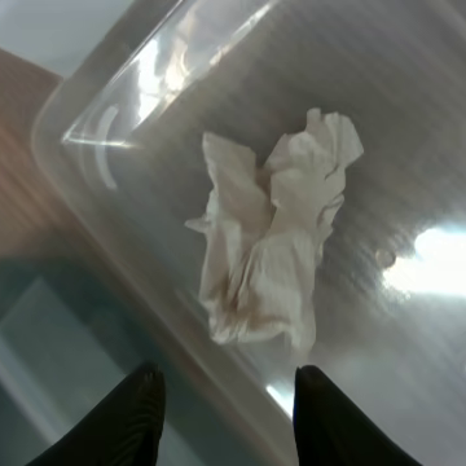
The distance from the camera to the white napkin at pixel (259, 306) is five inches.
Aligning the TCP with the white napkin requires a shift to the right.
